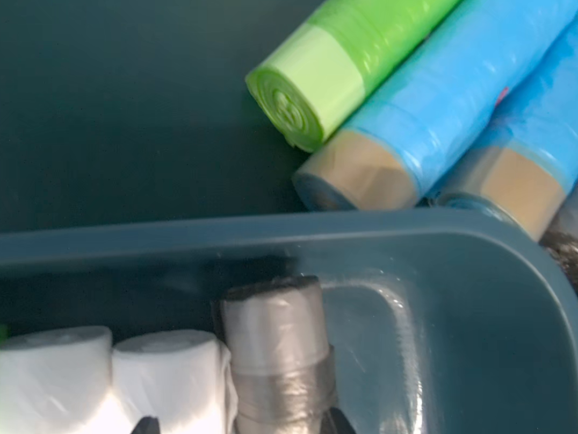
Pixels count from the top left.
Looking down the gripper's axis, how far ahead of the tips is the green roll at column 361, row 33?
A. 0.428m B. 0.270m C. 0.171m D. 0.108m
D.
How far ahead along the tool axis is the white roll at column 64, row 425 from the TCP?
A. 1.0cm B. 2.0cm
B.
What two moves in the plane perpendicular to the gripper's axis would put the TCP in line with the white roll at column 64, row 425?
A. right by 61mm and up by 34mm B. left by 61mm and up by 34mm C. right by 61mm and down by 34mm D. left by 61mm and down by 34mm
D.
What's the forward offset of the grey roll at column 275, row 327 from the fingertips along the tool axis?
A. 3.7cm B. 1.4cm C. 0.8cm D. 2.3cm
A.
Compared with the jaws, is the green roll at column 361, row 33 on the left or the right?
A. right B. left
A.
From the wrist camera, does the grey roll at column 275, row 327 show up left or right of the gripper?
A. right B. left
A.
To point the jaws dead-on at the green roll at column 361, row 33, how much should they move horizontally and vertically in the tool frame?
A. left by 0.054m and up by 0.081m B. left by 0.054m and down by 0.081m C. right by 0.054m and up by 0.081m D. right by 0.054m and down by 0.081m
C.
